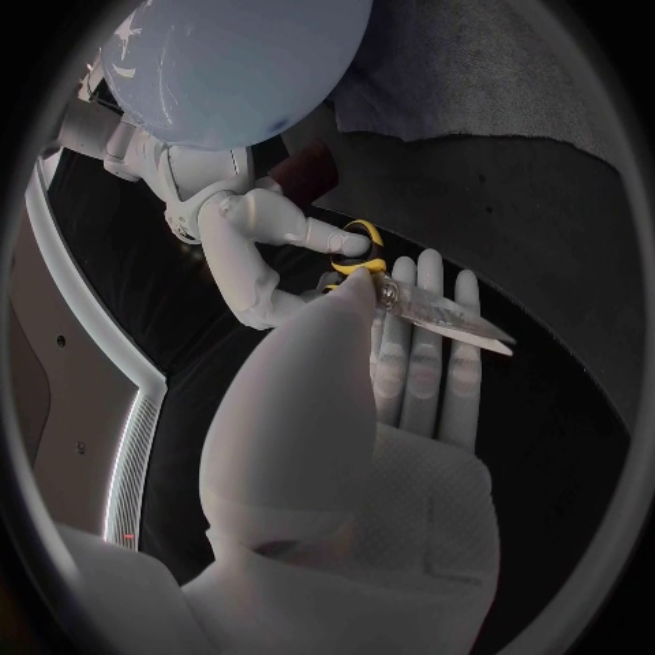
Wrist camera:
Which lies at a shorter distance from the camera: the surface at x=173, y=442 or the surface at x=448, y=139? The surface at x=448, y=139
If I'm looking through this camera, how far away is the surface at x=463, y=148, in millimetres? 94 millimetres
Work out how far the surface at x=180, y=249 is from the camera's viewpoint. Measure in millimetres. 899 millimetres
